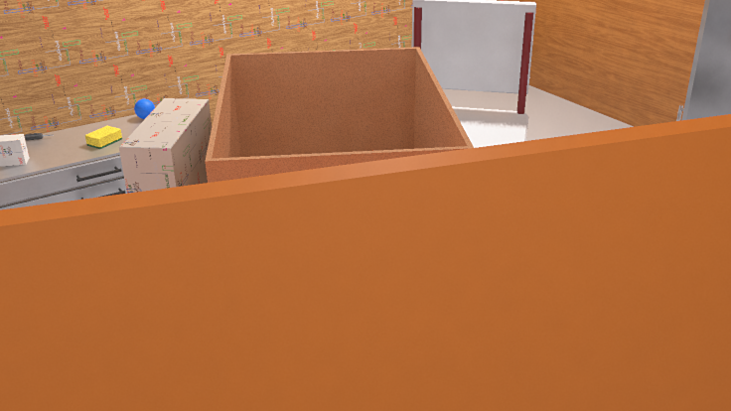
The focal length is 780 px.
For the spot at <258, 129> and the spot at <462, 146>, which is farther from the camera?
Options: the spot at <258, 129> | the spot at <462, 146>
the spot at <258, 129>
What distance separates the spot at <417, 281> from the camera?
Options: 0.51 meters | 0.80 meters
0.51 meters
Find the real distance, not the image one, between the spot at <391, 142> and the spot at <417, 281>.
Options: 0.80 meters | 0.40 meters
0.80 meters
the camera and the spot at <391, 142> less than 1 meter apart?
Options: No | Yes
No
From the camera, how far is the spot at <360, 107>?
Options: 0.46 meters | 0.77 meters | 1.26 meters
1.26 meters
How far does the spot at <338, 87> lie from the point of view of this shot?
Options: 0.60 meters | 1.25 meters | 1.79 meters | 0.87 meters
1.25 meters
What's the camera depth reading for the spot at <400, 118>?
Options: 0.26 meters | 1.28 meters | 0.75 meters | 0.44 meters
1.28 meters
